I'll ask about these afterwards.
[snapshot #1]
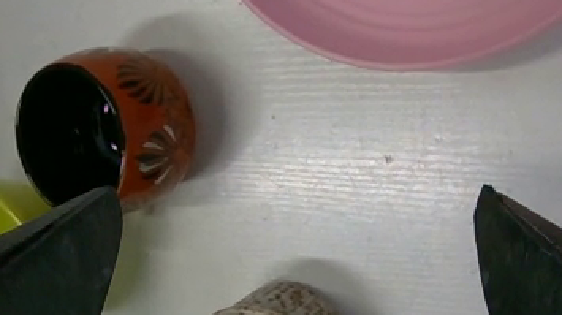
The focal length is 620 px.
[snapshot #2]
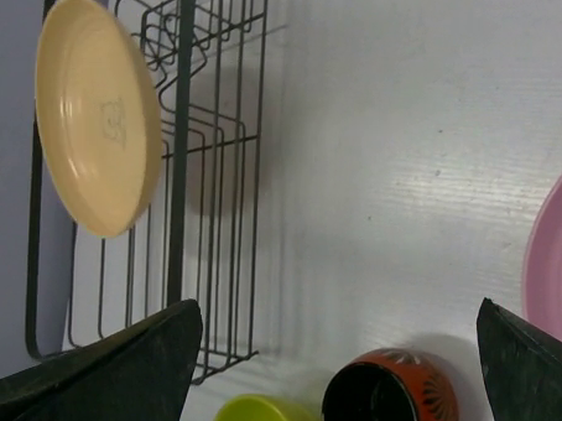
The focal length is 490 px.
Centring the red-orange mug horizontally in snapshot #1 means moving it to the right.
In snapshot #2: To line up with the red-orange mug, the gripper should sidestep right.
